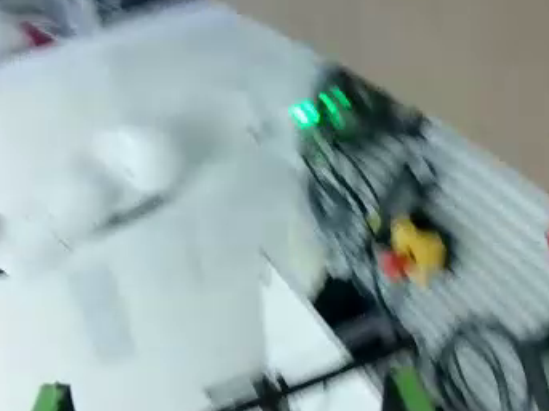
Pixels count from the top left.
Who's closer to the camera, pixel (48,120) or pixel (181,357)?

pixel (48,120)

Which one is closer to the lens, pixel (191,287) or pixel (351,399), in this image?

pixel (351,399)

Please tell me the depth of pixel (250,205) as seen from the camera. Answer in m.

2.27 metres

How far back from the lens is pixel (172,29), in m?

1.77 metres

Work out how far pixel (319,343) is from the camera's viewpoint. Answer in m.

1.16 metres

How far is pixel (319,343) from pixel (250,205), in m?

1.16 metres

Let me check the distance from pixel (181,357) to pixel (191,287). Answer in m.

0.39 metres

